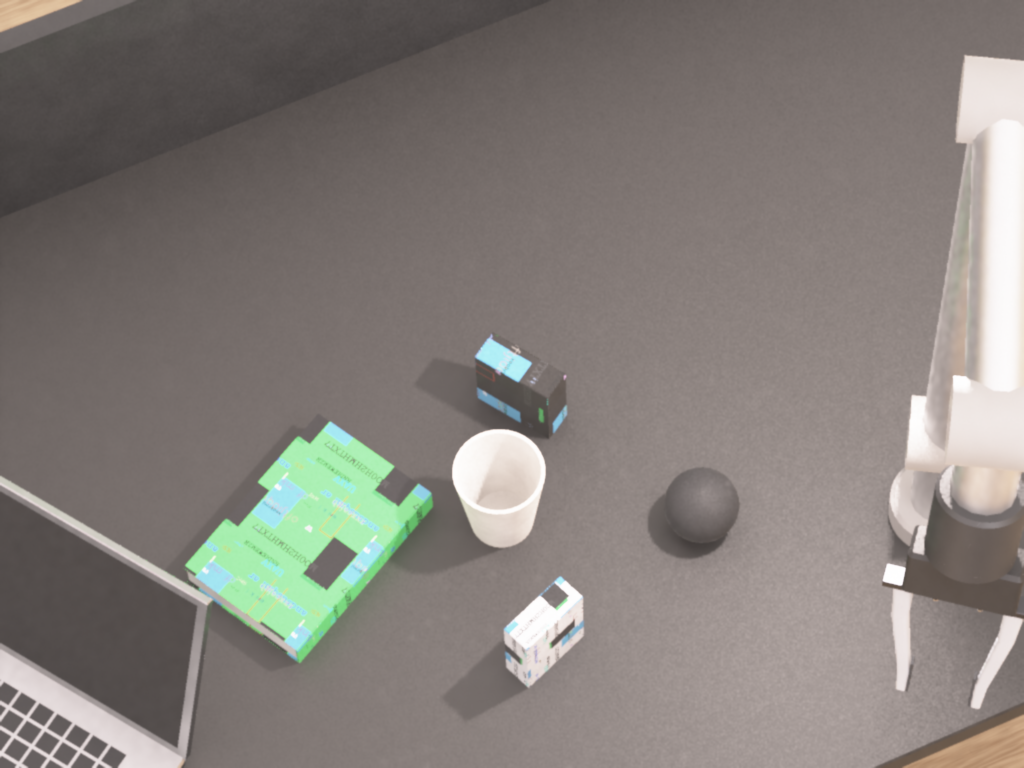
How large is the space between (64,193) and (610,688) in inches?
27.86

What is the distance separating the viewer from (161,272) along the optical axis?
3.564m

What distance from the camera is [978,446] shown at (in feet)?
8.973

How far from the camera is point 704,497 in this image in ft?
11.087

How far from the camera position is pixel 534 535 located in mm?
3439

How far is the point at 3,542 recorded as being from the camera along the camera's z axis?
10.779 ft

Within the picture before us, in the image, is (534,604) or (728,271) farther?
(728,271)

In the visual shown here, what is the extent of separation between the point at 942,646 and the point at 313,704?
55.2 centimetres

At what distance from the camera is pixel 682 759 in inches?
131.65

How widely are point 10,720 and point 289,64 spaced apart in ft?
2.189

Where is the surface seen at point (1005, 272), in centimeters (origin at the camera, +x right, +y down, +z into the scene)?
(35.2, -7.9, 276.0)

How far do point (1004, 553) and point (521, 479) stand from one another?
0.702 metres

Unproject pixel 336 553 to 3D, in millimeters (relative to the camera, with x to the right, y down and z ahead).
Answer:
(-154, 149, 3404)

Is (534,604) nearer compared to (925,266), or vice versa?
(534,604)

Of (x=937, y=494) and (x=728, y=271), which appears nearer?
(x=937, y=494)

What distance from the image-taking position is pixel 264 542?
11.189 ft

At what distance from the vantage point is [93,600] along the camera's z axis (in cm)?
326.7

